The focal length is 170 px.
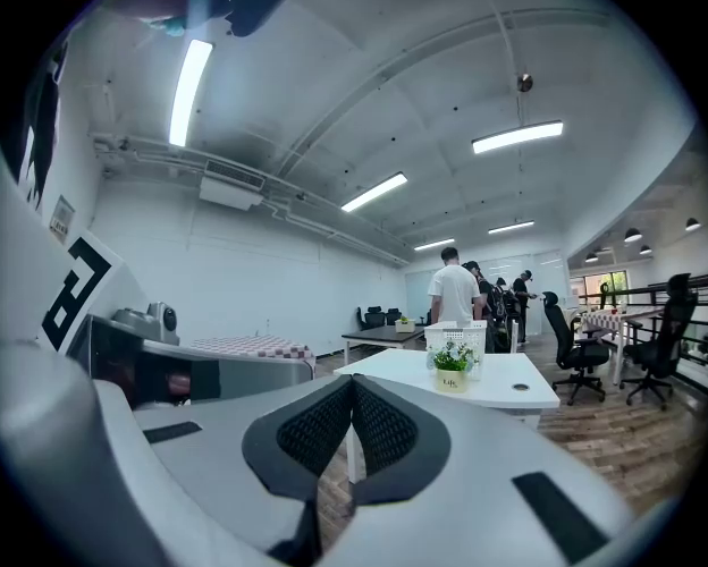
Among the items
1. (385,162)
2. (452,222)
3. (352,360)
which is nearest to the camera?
(385,162)

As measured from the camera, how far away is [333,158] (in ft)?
8.376

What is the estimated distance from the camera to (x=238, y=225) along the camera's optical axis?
8.655ft

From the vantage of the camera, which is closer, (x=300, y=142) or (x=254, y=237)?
(x=300, y=142)

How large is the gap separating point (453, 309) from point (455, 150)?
2869 millimetres

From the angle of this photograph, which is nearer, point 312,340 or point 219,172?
point 219,172

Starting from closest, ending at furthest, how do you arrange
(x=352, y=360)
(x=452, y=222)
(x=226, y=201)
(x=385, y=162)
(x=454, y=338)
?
(x=454, y=338) < (x=226, y=201) < (x=385, y=162) < (x=352, y=360) < (x=452, y=222)

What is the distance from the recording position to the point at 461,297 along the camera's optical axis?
136.2 centimetres

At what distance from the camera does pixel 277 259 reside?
3.119 metres

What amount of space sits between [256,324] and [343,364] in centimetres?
173.5

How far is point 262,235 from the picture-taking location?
9.672 ft

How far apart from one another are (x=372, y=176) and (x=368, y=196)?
3.340 ft

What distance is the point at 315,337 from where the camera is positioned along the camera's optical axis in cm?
348.7

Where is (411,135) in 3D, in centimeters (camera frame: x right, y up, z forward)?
(88.4, 231.8, 210.7)

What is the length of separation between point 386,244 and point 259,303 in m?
4.218

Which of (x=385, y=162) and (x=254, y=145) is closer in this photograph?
(x=254, y=145)

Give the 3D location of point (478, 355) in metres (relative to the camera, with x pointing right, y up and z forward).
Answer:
(0.431, -0.249, 0.486)

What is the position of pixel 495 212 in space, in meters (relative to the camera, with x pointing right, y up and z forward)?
(4.043, 2.064, 3.867)

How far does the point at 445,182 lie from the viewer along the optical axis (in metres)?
3.174

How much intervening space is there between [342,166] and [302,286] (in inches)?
96.29

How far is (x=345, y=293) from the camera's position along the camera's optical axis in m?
4.243

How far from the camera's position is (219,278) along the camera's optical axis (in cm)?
235.4

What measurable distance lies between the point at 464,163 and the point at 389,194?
1.734 m
